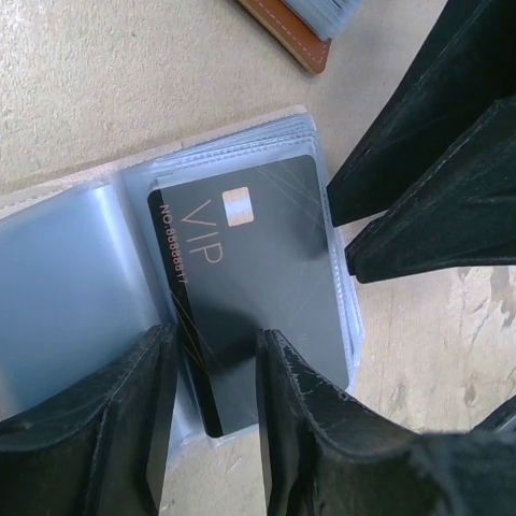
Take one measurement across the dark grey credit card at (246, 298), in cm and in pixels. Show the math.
True size ≈ 5.5 cm
Edge pixels: (178, 315), (333, 278)
Size in the image = √((333 - 178)² + (315 - 278)²) = 159 px
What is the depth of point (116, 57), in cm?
14.1
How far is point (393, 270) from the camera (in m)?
0.14
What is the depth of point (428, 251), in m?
0.13
